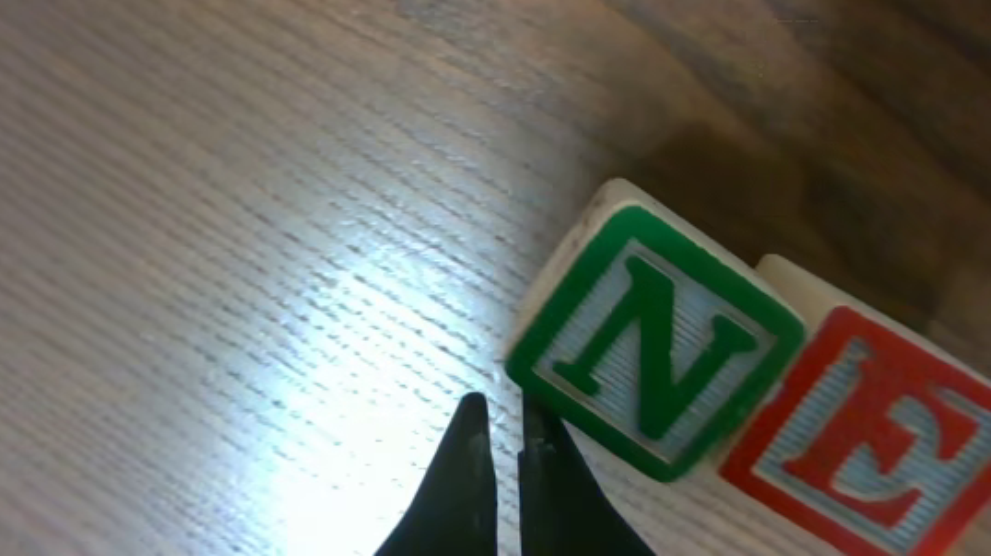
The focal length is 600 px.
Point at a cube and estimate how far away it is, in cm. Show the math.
Location: (660, 341)
Edge pixels: (584, 431), (716, 245)
Apparent span = √((716 - 584)² + (431 - 245)²) = 228 px
Physical span ≈ 3.0 cm
Distance from the camera = focal length · physical span / apparent span = 600 · 3.0 / 228 = 7.9 cm
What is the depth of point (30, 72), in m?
0.119
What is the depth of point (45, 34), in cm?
11.7
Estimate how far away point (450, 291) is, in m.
0.113
